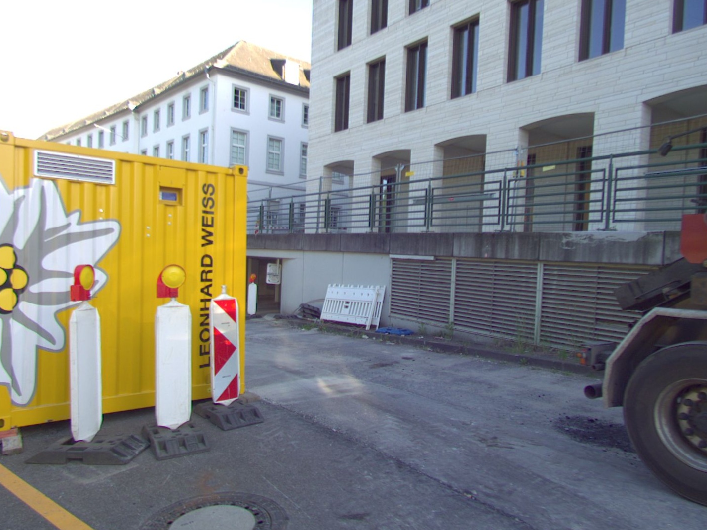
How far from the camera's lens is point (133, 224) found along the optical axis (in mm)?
4915

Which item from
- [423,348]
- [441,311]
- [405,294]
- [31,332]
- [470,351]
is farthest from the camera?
[405,294]

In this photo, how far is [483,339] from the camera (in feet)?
32.6

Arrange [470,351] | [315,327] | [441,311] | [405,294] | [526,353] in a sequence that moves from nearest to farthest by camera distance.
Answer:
[526,353], [470,351], [441,311], [405,294], [315,327]

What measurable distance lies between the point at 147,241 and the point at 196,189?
0.76 metres

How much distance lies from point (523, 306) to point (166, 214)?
6619 millimetres

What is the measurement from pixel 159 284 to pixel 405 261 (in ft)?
26.6

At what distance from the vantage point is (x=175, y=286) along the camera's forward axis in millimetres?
4291

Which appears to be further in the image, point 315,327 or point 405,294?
point 315,327

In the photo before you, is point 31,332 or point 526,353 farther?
point 526,353

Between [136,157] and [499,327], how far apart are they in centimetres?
726

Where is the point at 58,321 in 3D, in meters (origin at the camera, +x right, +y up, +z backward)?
(-2.72, -0.50, -4.50)

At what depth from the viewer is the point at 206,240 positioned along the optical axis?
5.39 metres

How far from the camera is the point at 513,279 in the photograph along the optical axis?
940 cm

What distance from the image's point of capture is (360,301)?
12635 millimetres

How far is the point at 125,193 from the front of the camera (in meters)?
4.89

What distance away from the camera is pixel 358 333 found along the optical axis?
1197cm

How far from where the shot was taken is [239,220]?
18.3ft

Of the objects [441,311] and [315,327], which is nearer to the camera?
[441,311]

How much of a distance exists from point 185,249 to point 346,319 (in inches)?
312

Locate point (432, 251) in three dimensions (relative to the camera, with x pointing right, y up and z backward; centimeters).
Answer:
(173, 29, -1090)

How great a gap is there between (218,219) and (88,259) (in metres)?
1.37

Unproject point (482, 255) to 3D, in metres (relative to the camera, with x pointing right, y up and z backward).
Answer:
(2.54, 0.18, -9.85)
